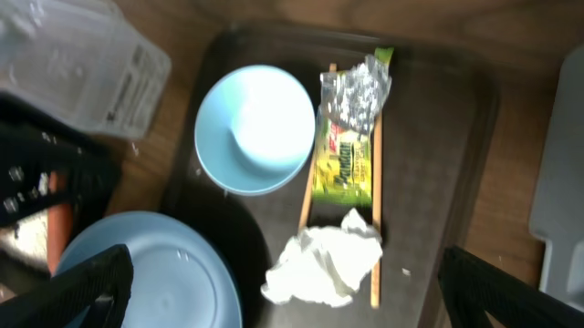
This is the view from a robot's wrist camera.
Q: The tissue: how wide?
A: 7.4 cm.
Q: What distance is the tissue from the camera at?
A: 26.6 cm.
